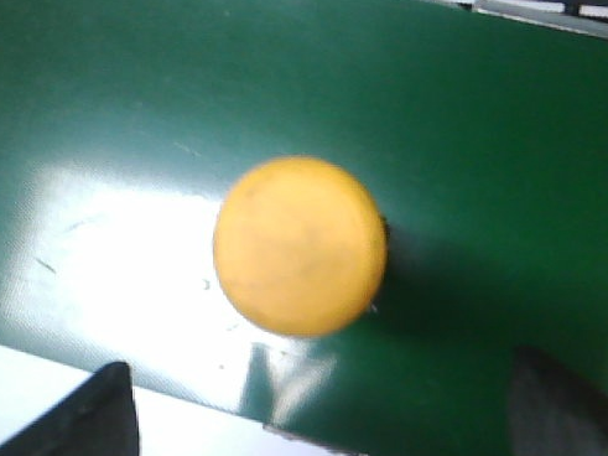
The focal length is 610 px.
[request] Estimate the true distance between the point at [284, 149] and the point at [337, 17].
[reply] 4.8 centimetres.
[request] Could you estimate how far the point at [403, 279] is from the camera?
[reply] 19.8 centimetres.
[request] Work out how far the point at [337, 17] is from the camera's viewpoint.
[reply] 20.9 centimetres.
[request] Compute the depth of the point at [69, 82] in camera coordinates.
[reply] 21.7 centimetres.
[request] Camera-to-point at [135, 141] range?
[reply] 21.2 centimetres.
